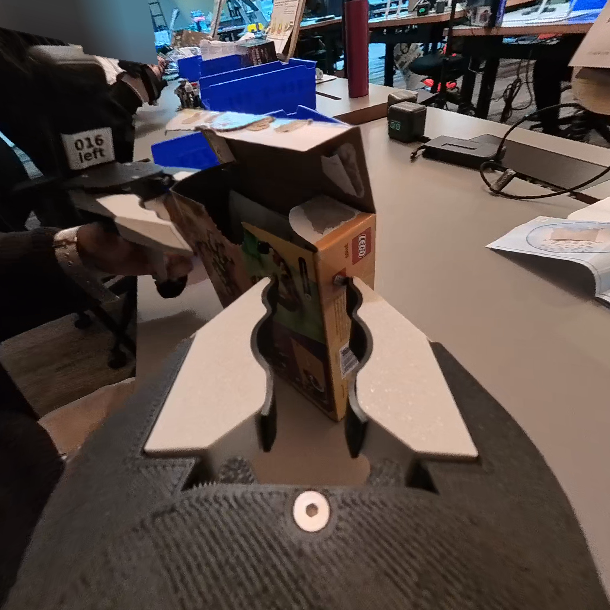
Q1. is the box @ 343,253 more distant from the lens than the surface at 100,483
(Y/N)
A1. Y

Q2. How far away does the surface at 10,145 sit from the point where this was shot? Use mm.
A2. 1035 mm

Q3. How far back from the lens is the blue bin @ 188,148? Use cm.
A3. 53.2 cm

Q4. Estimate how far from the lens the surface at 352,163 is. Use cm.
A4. 12.8 cm

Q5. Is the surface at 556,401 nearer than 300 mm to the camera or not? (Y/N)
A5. Y

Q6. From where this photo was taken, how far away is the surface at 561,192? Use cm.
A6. 37.9 cm

